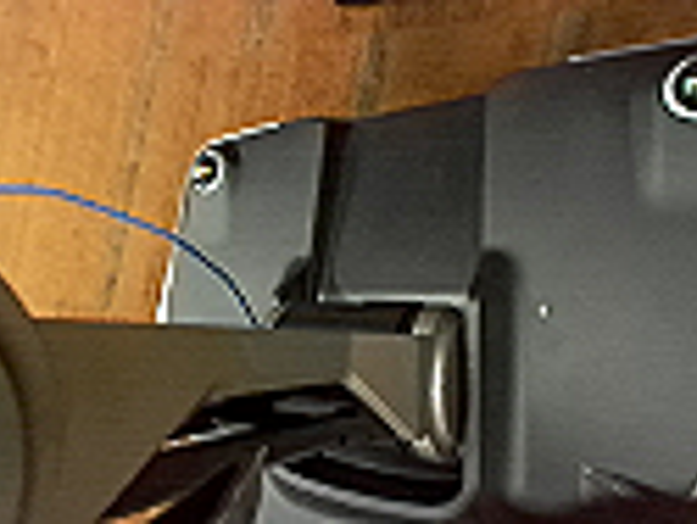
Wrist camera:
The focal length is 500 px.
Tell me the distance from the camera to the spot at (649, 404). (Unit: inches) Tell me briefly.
The spot at (649, 404) sits 14.5 inches from the camera.
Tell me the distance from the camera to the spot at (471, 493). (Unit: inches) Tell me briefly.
The spot at (471, 493) sits 15.1 inches from the camera.
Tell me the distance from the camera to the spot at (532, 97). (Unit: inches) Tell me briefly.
The spot at (532, 97) sits 18.4 inches from the camera.
